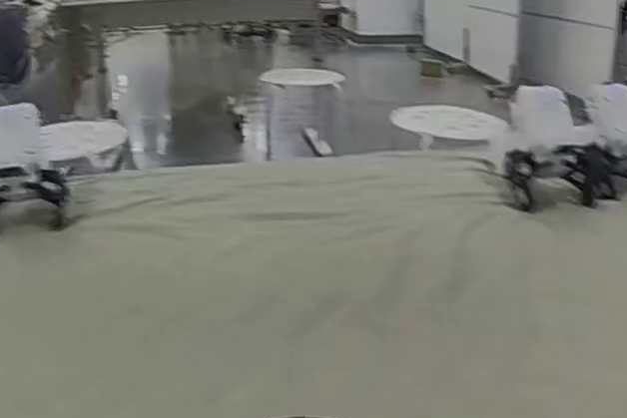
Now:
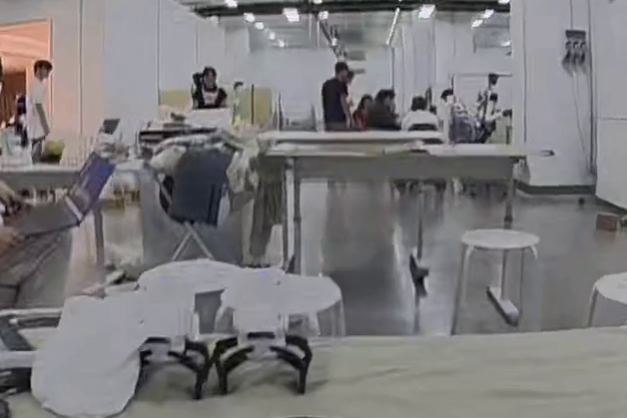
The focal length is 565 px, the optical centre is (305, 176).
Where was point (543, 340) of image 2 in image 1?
[314, 165]
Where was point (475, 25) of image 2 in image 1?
out of view
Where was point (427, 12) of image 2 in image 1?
out of view
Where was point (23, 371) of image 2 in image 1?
out of view
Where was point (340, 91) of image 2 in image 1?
out of view
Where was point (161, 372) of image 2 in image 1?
out of view
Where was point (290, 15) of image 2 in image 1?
out of view
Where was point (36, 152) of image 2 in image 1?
out of view
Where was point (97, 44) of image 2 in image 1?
out of view
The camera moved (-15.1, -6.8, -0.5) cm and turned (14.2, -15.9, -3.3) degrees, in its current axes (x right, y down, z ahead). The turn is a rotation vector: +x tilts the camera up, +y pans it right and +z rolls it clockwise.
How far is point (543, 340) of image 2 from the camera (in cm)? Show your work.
Match in image 1: (314, 165)
Lens distortion: too large to triangulate
Depth by eye: about 98.6 cm
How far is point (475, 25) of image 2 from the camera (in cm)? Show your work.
Match in image 1: out of view, so can't triangulate
Depth by eye: about 710.8 cm
